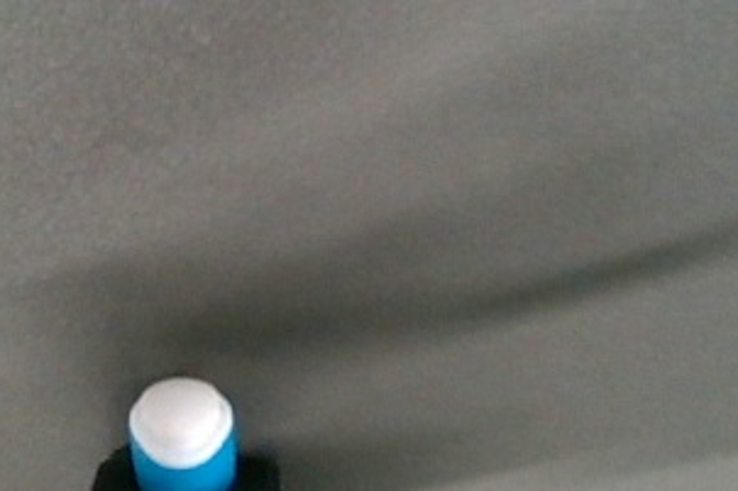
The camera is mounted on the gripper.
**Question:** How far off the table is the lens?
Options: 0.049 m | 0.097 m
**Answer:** 0.097 m

